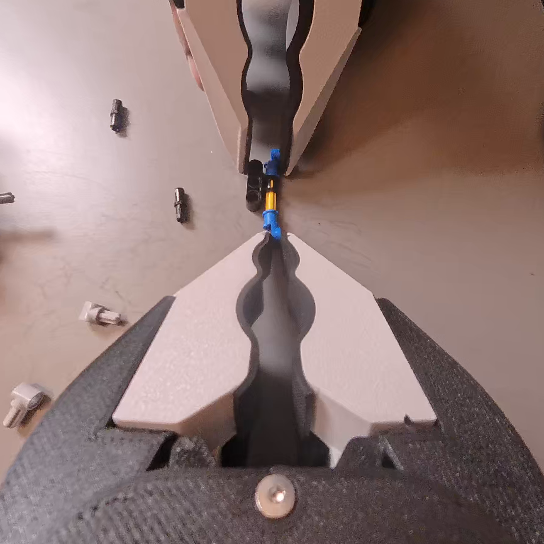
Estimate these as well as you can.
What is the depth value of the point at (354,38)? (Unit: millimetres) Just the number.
128

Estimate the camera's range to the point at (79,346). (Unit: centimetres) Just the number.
14.1

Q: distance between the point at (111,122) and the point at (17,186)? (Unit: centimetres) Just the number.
5.4

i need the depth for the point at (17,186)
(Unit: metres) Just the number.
0.161

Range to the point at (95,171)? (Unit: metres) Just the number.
0.164

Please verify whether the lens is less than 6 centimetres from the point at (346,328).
no

